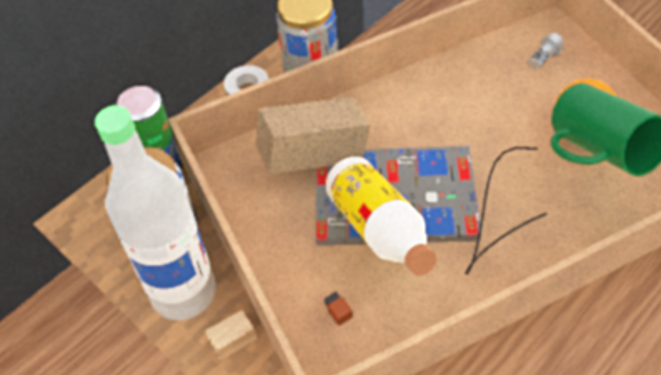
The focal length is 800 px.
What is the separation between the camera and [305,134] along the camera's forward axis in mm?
933

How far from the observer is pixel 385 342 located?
871 millimetres

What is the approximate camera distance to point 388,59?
1.082 meters

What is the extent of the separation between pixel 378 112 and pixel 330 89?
73 millimetres

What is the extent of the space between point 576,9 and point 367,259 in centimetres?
49.7

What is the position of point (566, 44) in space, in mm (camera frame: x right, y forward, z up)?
(335, 1120, 203)

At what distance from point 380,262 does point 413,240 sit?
12.6 cm

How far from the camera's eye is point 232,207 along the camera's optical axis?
987 millimetres

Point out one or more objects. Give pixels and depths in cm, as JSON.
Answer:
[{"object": "block", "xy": [232, 334], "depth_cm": 86.0}, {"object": "jar", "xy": [305, 27], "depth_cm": 99.0}, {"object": "box", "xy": [310, 134], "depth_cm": 93.6}, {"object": "bottle", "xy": [380, 214], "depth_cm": 83.4}]

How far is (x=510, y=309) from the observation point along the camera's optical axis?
845mm

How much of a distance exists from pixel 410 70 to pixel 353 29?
29.53 inches

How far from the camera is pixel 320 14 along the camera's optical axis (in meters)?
0.989

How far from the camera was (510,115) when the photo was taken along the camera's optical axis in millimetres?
1049

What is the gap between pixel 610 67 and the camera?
42.89 inches

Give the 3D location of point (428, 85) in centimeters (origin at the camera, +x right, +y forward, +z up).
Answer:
(13.5, 108.9, 14.0)
